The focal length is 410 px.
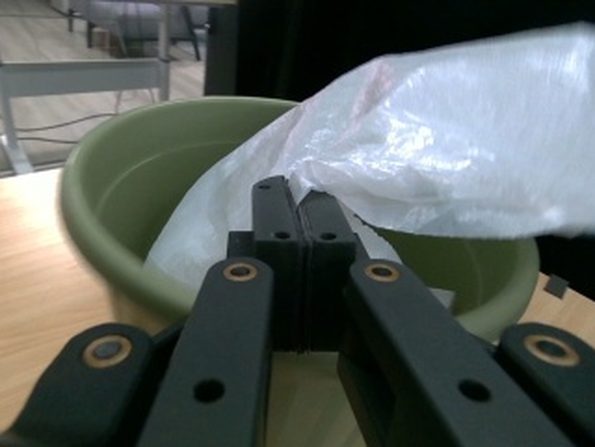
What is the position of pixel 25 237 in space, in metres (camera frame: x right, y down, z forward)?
(-0.288, 0.015, 0.402)

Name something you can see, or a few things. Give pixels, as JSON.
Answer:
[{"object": "white film", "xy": [473, 140]}]

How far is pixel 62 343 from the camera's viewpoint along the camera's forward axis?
0.310 meters

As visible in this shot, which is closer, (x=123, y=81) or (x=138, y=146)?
(x=138, y=146)

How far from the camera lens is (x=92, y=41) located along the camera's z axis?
344.1 centimetres

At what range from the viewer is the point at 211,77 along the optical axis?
2.188m

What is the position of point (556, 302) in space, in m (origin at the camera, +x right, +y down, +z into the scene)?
(0.298, 0.091, 0.490)

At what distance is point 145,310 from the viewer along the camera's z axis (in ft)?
0.399

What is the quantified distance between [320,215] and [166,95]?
219.2cm

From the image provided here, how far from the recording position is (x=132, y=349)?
59 millimetres

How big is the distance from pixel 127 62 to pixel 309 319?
6.934 ft

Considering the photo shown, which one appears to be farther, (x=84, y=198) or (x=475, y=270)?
(x=475, y=270)

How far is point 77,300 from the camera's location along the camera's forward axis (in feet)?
1.146

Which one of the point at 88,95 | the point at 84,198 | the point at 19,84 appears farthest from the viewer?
the point at 88,95

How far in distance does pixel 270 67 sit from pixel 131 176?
5.713 feet

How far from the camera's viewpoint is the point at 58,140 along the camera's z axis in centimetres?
189.6

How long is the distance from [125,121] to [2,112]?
184.7 centimetres

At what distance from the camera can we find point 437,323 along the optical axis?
0.065 meters
